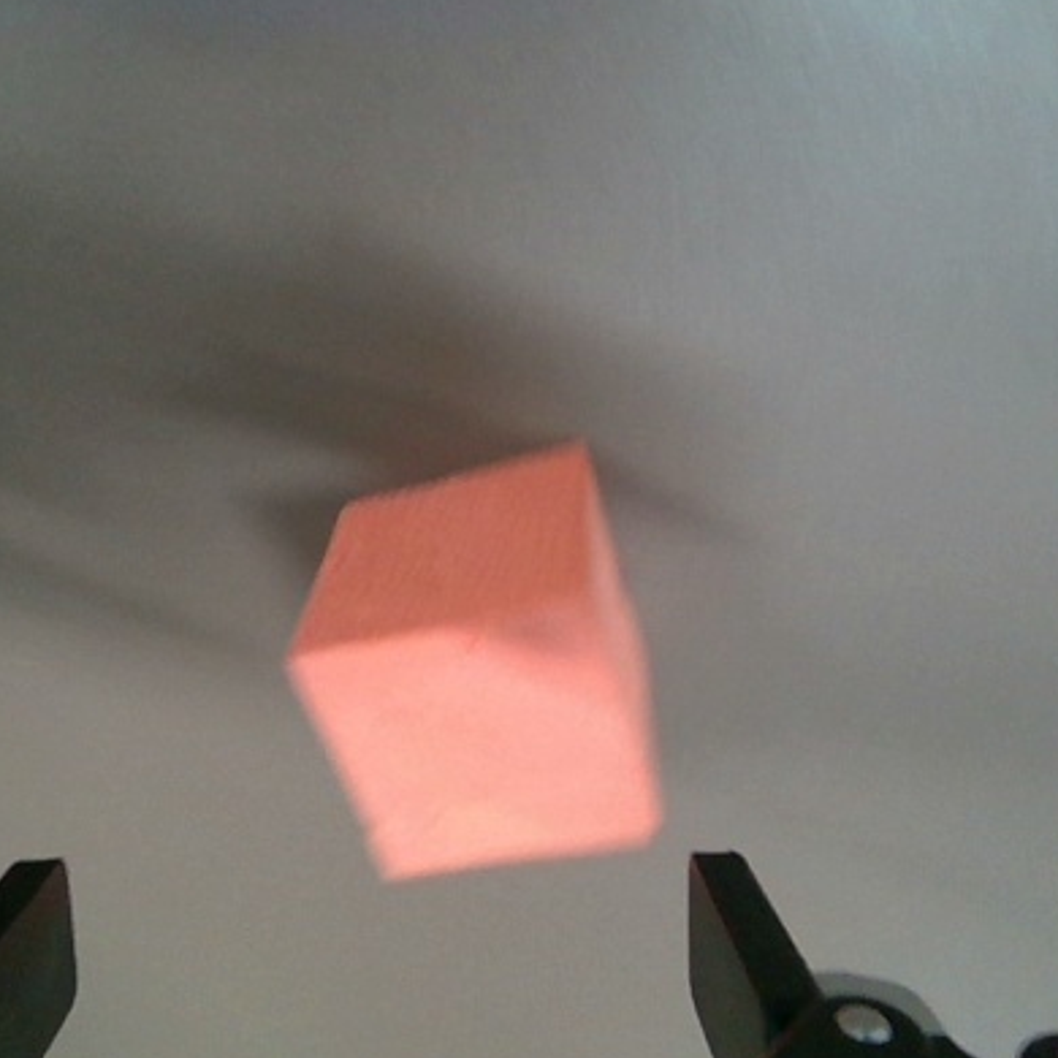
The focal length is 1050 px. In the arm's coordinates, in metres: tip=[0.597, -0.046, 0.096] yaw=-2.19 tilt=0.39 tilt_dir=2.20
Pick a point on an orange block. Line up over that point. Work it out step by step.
Orange block: pixel (465, 657)
Going straight down, the gripper lands at: (421, 697)
Error right in the picture ~ 0.008 m
Error up in the picture ~ 0.009 m
Picture right, in the arm's axes = (cos(yaw), sin(yaw)) = (cos(-2.19), sin(-2.19)) = (-0.580, -0.814)
Picture up, in the arm's axes = (-sin(yaw), cos(yaw)) = (0.814, -0.580)
Move = error right * picture right + error up * picture up = 0.008 * (-0.580, -0.814) + 0.009 * (0.814, -0.580) = (0.003, -0.012) m
Target = tip + move = (0.597, -0.046) + (0.003, -0.012) = (0.600, -0.058) m
Distance to move = sqrt(0.003**2 + (-0.012)**2) = 0.012 m
Already lined up (within 0.02 m)? 0.012 < 0.02, so yes
